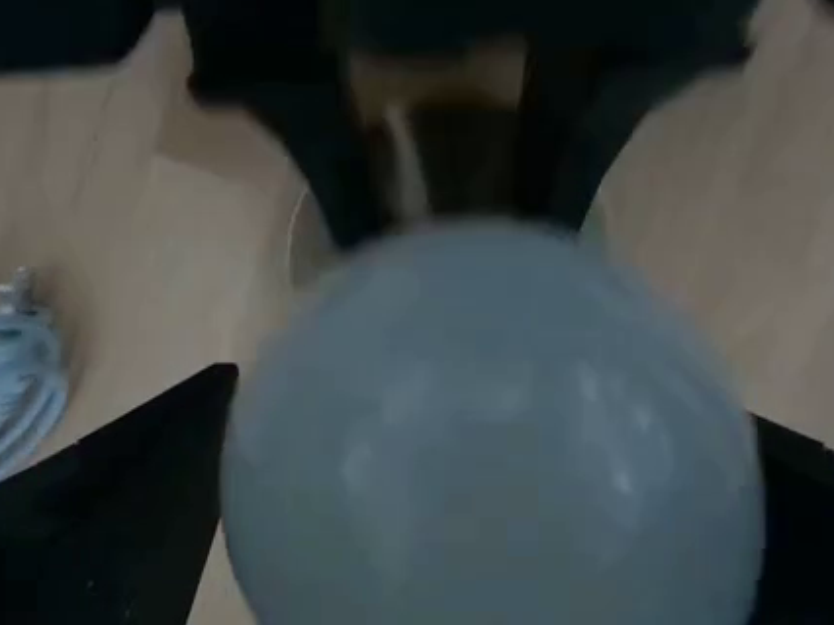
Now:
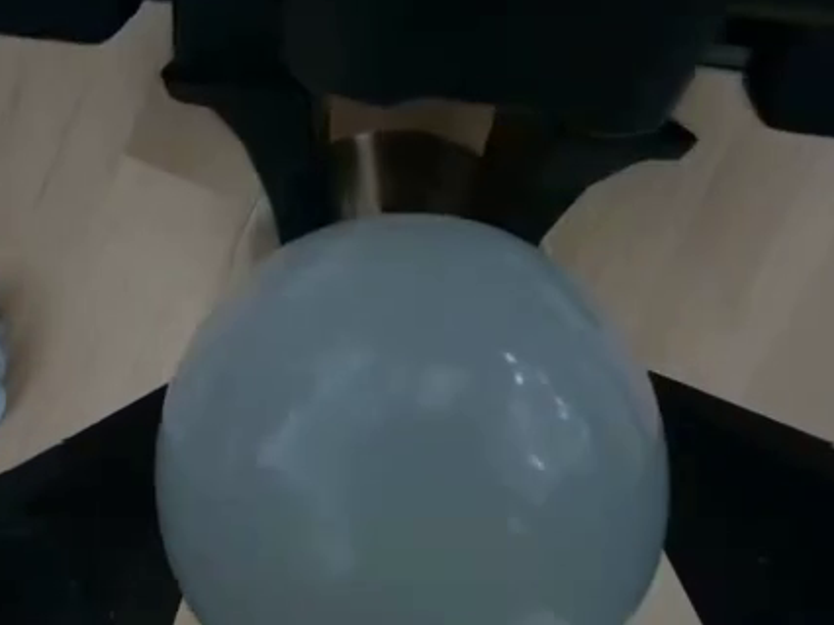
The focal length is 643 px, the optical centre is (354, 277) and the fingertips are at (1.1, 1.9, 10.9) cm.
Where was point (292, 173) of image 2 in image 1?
[332, 158]
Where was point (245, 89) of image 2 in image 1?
[275, 80]
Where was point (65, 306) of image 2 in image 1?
[111, 293]
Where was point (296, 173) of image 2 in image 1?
[336, 157]
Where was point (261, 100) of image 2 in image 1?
[292, 90]
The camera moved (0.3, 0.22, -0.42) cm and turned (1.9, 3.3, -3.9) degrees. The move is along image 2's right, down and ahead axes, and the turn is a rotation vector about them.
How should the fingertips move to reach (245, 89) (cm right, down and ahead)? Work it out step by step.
Same point in image 1: (275, 80)
Lens distortion: small
Corrected for the turn = (275, 80) rotated by (-1.9, -3.3, 3.9) degrees = (251, 95)
Disparity in x = 251 − 245 = 6 px, too small to triangulate
Estimated depth ≈ 13.7 cm
Right of the camera = (x − centre x) × depth ÷ focal length = (245 − 354) × 13.7 ÷ 643 = -2.3 cm
Down from the camera = (y − centre y) × depth ÷ focal length = (89 − 277) × 13.7 ÷ 643 = -4.0 cm
From the fingertips = (right, down, depth) − fingertips = (-2.3, -4.0, 13.7) − (1.1, 1.9, 10.9) = (-3.4, -5.9, 2.8) cm
Is that point where the fingertips would close? no
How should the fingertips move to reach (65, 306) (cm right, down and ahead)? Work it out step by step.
Same point in image 1: (111, 293)
Lens distortion: small
Corrected for the turn = (111, 293) rotated by (-1.9, -3.3, 3.9) degrees = (66, 297)
Disparity in y = 297 − 306 = -9 px, too small to triangulate
Estimated depth ≈ 21.5 cm
Right of the camera = (x − centre x) × depth ÷ focal length = (65 − 354) × 21.5 ÷ 643 = -9.7 cm
Down from the camera = (y − centre y) × depth ÷ focal length = (306 − 277) × 21.5 ÷ 643 = 1.0 cm
From the fingertips = (right, down, depth) − fingertips = (-9.7, 1.0, 21.5) − (1.1, 1.9, 10.9) = (-10.8, -0.9, 10.6) cm
Is that point where the fingertips would close? no
